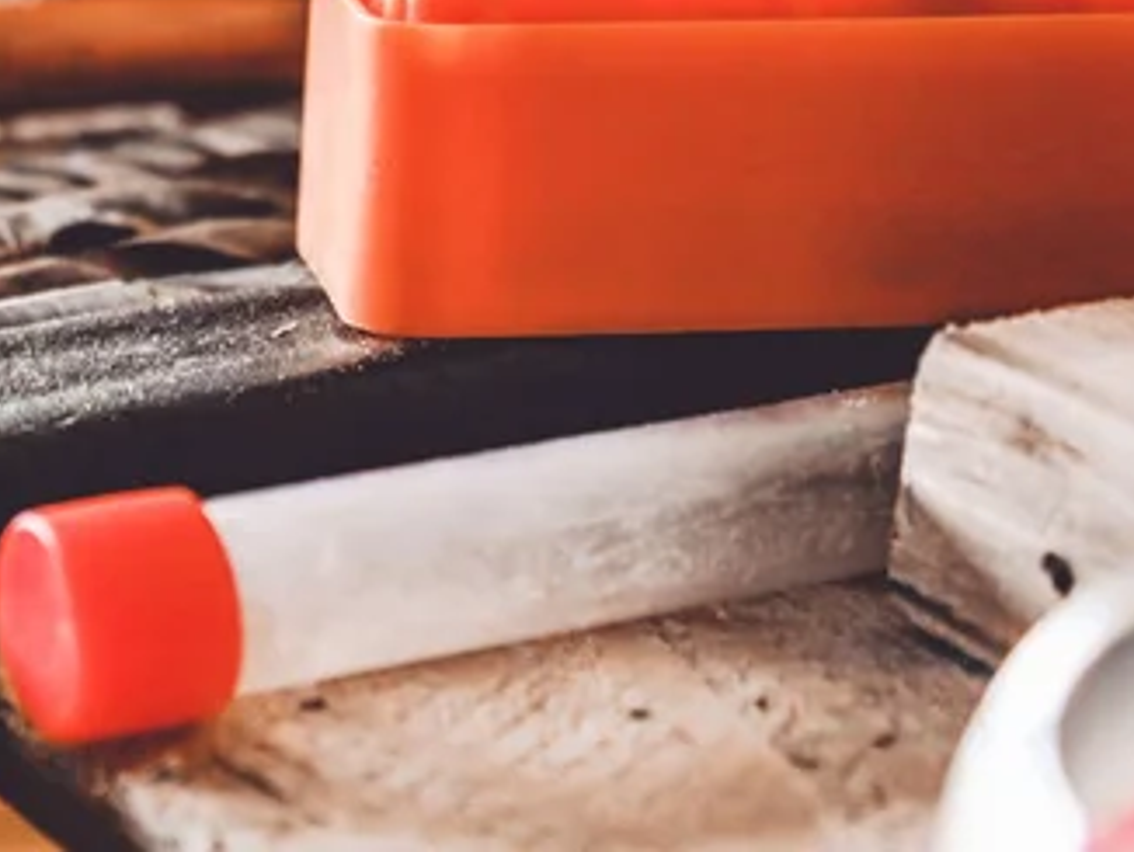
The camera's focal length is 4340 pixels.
Q1. How much is the width of the red plastic cap located at 116,617?
A1. My estimate is 0.7 inches.

Q2. For this image, determine the depth of the orange tool organizer block located at 746,116.
A2. Maybe 11.4 inches.

